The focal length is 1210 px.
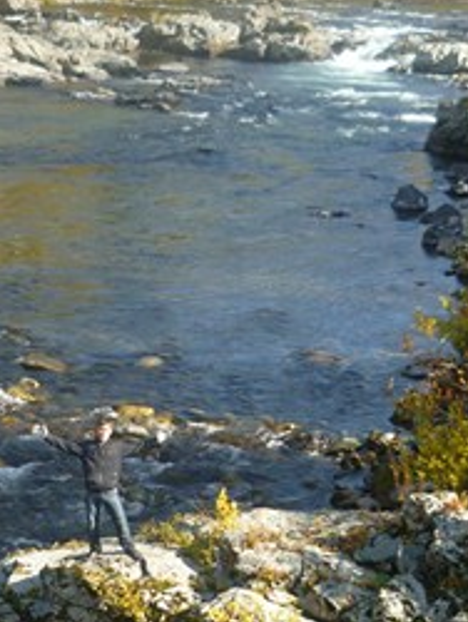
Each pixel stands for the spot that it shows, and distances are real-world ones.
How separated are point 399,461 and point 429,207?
2348cm

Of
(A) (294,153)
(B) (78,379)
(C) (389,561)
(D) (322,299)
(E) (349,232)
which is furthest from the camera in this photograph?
(A) (294,153)

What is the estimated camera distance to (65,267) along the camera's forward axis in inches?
1377

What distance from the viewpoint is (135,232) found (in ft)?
127

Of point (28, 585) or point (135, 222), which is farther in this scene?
point (135, 222)

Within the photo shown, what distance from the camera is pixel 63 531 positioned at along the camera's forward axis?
64.8ft

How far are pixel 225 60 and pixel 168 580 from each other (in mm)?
68466

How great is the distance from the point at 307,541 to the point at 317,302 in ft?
52.3

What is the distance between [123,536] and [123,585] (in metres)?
0.87

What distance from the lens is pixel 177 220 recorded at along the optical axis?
1595 inches

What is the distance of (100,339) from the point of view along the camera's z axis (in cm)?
2933

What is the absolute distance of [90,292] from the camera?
3296 cm

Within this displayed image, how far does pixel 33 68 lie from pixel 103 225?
108 ft

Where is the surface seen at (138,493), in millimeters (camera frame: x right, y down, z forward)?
(-1695, 3233, 21128)

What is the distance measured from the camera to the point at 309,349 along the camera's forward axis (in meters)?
29.2

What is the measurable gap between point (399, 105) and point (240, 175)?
18.9 metres

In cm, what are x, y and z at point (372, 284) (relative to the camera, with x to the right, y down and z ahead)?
(392, -72, 3444)

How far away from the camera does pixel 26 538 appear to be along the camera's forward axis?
19.6 meters

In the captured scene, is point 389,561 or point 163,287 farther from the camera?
point 163,287

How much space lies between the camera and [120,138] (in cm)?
5320

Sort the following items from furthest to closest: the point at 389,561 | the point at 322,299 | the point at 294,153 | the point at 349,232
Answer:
the point at 294,153 > the point at 349,232 > the point at 322,299 > the point at 389,561

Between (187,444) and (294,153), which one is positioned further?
(294,153)

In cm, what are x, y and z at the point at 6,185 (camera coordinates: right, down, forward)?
(-815, -446, 4374)
